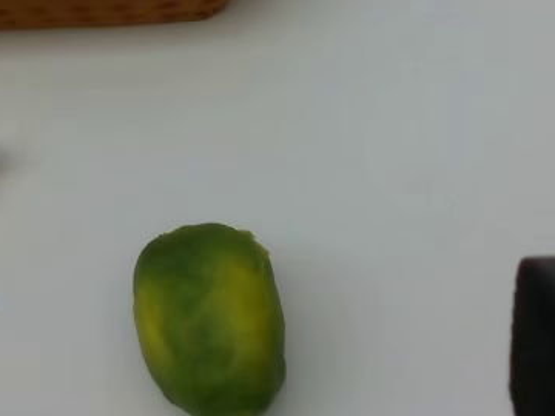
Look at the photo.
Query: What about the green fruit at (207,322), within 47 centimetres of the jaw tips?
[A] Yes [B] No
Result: [A]
